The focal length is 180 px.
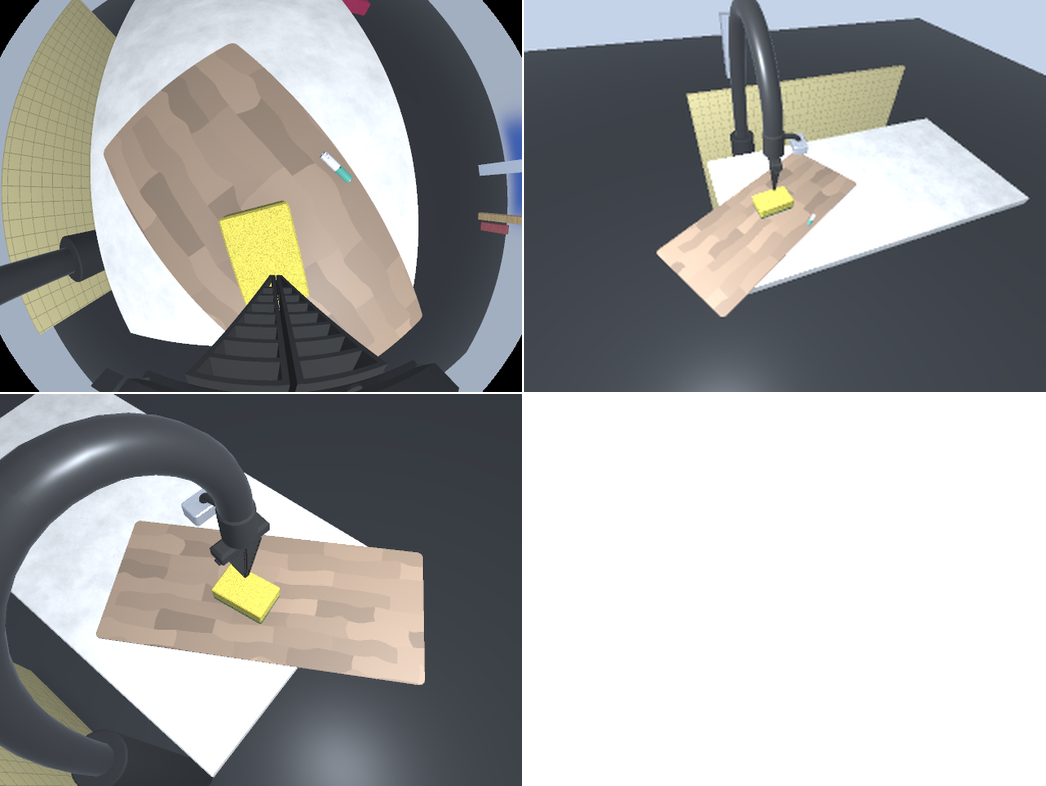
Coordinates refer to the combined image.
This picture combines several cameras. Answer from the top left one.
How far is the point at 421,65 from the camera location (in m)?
1.094

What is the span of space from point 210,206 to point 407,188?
26.7 cm

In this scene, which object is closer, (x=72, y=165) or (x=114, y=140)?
(x=114, y=140)

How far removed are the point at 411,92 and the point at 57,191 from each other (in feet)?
7.516

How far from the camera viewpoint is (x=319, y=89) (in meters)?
0.205

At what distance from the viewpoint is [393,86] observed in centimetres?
110.5

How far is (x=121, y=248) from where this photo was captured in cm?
21.0

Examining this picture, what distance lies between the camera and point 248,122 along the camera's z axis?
204 mm

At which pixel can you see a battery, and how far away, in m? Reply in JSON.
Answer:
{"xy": [336, 167], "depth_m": 0.193}

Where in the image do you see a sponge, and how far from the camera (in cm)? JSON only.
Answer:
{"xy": [263, 248], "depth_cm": 17.1}

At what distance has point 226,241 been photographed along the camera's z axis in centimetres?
17.1

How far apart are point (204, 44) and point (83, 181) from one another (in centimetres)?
50.0

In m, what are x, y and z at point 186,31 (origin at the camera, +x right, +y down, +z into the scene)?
(-0.128, -0.281, 0.207)

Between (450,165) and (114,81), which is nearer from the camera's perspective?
(114,81)

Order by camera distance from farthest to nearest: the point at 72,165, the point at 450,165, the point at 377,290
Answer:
the point at 450,165, the point at 72,165, the point at 377,290

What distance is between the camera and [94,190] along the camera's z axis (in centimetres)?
21.0

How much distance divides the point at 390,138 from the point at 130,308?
1.574 feet

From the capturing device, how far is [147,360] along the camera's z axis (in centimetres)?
115.4

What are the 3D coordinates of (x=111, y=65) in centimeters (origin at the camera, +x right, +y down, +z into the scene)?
(-29.5, -25.8, 20.9)
